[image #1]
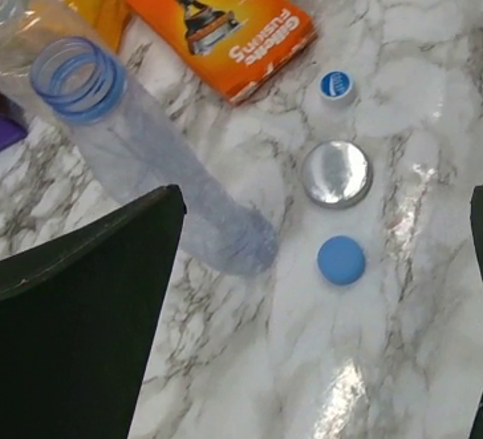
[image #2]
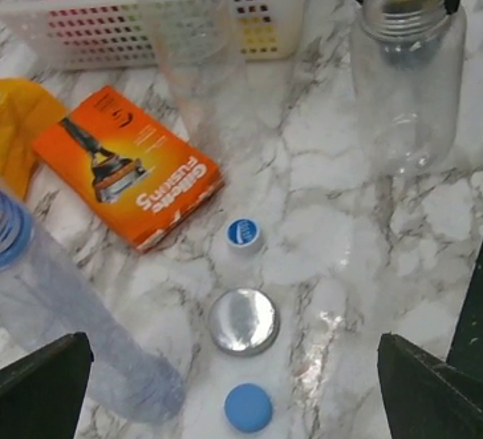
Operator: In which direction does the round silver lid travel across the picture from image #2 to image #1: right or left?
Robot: Right.
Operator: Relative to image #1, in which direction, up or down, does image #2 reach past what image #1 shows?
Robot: Up.
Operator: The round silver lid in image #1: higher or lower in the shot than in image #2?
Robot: Higher.
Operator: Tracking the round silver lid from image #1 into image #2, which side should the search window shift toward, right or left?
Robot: Left.
